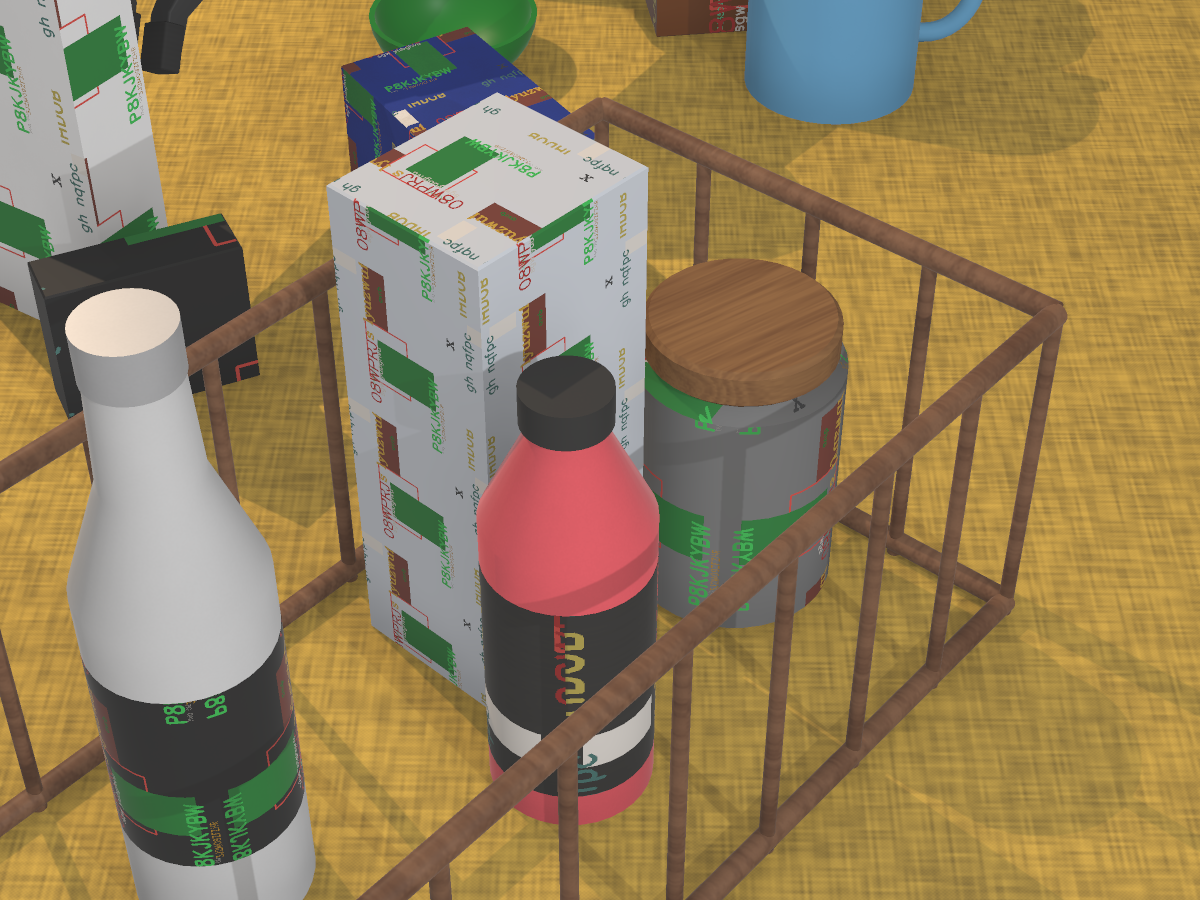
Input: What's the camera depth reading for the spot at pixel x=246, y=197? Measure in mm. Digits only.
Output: 1006
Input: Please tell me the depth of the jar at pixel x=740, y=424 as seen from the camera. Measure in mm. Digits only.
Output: 714
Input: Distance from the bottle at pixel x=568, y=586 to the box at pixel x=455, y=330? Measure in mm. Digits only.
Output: 87
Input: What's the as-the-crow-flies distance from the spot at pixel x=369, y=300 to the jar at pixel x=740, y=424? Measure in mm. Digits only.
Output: 135
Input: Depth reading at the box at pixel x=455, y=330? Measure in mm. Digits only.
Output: 647
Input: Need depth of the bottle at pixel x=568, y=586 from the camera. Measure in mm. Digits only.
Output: 640
